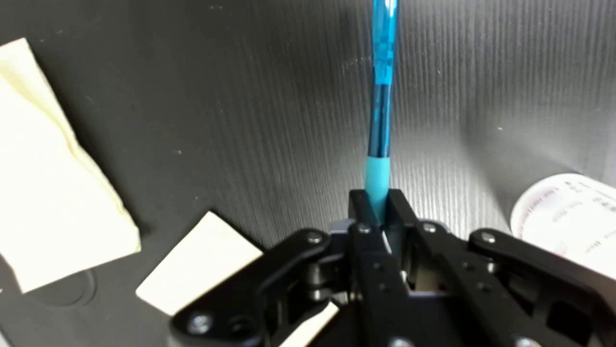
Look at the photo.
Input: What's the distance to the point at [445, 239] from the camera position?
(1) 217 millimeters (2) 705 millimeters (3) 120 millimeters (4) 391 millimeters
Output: 3
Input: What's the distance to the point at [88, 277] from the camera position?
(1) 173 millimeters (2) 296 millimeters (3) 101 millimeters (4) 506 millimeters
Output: 2
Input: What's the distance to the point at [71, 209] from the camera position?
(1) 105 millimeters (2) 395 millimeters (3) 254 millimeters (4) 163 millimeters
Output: 3
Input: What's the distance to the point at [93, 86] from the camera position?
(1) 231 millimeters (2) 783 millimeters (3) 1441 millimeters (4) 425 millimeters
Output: 1
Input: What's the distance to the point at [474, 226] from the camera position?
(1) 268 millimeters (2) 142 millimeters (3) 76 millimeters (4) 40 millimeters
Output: 1
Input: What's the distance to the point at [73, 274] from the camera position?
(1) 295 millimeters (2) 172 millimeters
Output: 1
